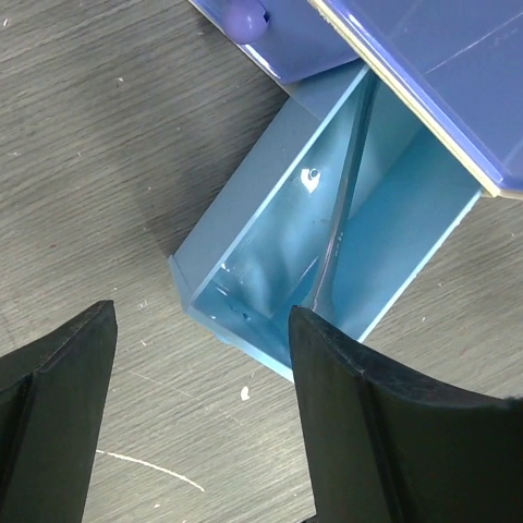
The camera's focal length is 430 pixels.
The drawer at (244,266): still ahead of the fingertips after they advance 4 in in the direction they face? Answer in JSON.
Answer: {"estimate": false}
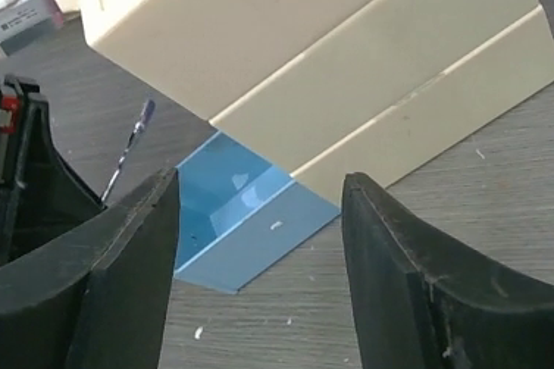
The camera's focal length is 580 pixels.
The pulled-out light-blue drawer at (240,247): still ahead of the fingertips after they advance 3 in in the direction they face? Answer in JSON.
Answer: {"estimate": true}
